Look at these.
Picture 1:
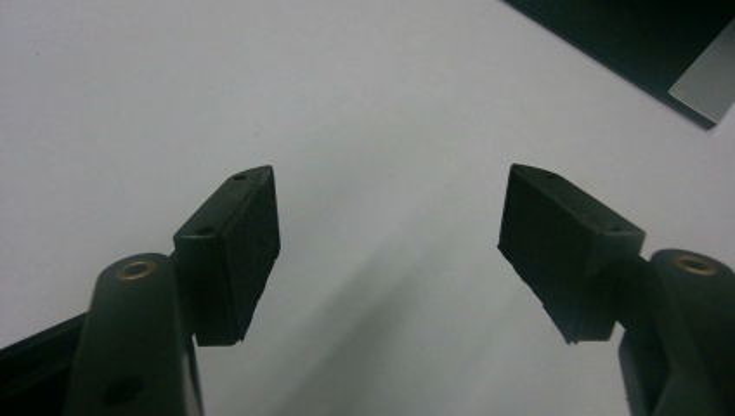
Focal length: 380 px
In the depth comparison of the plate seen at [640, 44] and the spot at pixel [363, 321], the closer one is the spot at pixel [363, 321].
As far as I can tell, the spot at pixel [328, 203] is 16 cm from the camera.
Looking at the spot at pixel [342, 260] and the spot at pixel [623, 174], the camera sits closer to the spot at pixel [342, 260].
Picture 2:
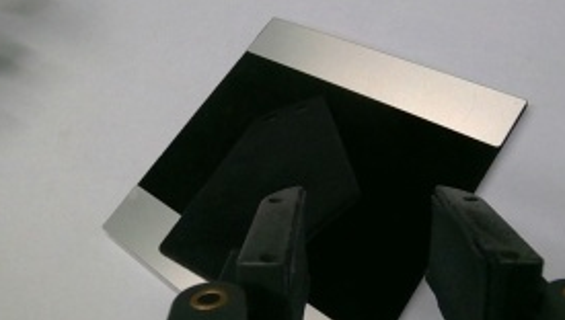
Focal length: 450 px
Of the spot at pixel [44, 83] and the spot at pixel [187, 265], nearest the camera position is the spot at pixel [187, 265].
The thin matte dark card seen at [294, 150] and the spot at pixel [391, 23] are 10 cm apart.
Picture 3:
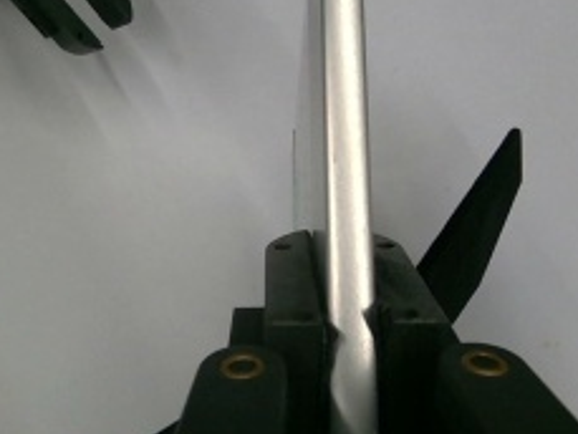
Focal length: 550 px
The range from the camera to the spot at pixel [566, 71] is 31 cm.
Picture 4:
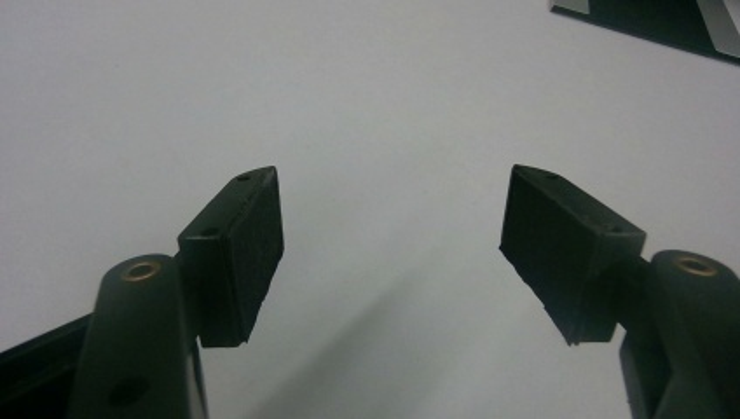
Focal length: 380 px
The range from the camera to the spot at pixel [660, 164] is 23 cm.
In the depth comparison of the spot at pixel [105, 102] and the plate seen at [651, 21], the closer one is the spot at pixel [105, 102].
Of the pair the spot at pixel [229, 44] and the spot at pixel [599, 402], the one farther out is the spot at pixel [229, 44].
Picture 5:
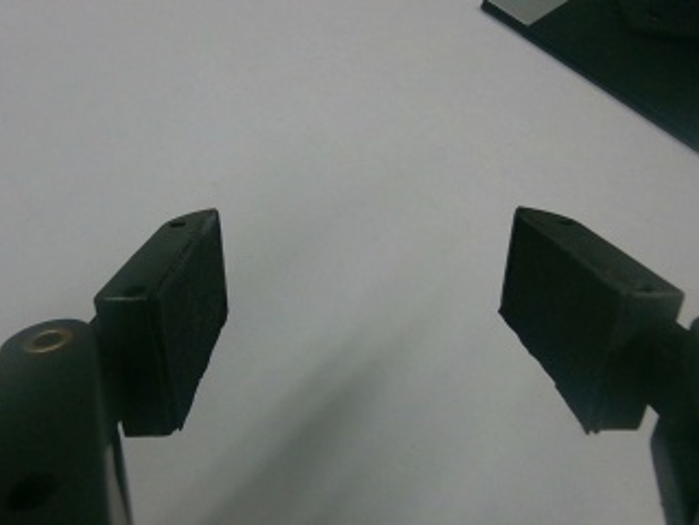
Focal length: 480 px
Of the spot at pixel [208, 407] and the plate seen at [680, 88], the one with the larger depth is the plate seen at [680, 88].
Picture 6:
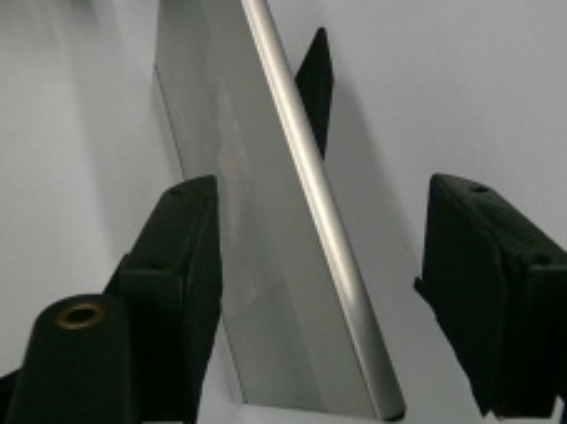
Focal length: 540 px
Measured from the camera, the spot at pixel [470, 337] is 8 cm away.
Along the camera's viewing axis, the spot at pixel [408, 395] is 25 cm out.
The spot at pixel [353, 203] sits 27 cm from the camera.
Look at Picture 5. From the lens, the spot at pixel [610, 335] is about 7 cm away.
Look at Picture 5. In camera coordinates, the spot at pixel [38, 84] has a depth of 19 cm.
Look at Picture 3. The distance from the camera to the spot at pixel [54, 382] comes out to 26 cm.
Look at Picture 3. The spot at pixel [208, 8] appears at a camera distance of 32 cm.
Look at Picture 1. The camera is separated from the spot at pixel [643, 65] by 22 cm.
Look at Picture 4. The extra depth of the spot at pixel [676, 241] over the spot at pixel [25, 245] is 5 cm.
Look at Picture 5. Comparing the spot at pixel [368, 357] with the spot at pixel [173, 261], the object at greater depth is the spot at pixel [368, 357].
